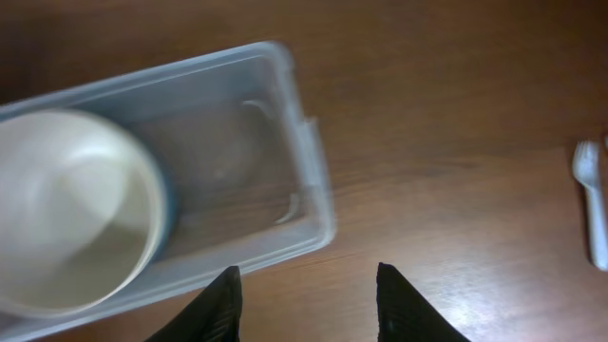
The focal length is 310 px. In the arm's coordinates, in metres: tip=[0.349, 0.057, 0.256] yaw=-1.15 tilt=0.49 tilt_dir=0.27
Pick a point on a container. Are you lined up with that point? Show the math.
Container: pixel (207, 107)
Going straight down, the gripper lands at: (284, 212)
Gap right in the picture ~ -0.091 m
Gap up in the picture ~ 0.121 m
Picture right, in the arm's axes = (cos(yaw), sin(yaw)) = (cos(-1.15), sin(-1.15)) = (0.408, -0.913)
Picture up, in the arm's axes = (-sin(yaw), cos(yaw)) = (0.913, 0.408)
Move = gap right * picture right + gap up * picture up = -0.091 * (0.408, -0.913) + 0.121 * (0.913, 0.408) = (0.073, 0.132) m
Goal = tip + move = (0.349, 0.057) + (0.073, 0.132) = (0.422, 0.189) m
Distance to move = sqrt(0.073**2 + 0.132**2) = 0.151 m
Lined up (within 0.02 m)? 0.151 >= 0.02, so no
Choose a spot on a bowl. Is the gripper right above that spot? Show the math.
Bowl: pixel (85, 214)
Going straight down, the gripper lands at: (284, 212)
Gap right in the picture ~ -0.205 m
Gap up in the picture ~ 0.001 m
Picture right, in the arm's axes = (cos(yaw), sin(yaw)) = (cos(-1.15), sin(-1.15)) = (0.408, -0.913)
Picture up, in the arm's axes = (-sin(yaw), cos(yaw)) = (0.913, 0.408)
Move = gap right * picture right + gap up * picture up = -0.205 * (0.408, -0.913) + 0.001 * (0.913, 0.408) = (-0.083, 0.188) m
Goal = tip + move = (0.349, 0.057) + (-0.083, 0.188) = (0.266, 0.245) m
Distance to move = sqrt((-0.083)**2 + 0.188**2) = 0.206 m
Lined up (within 0.02 m)? 0.206 >= 0.02, so no
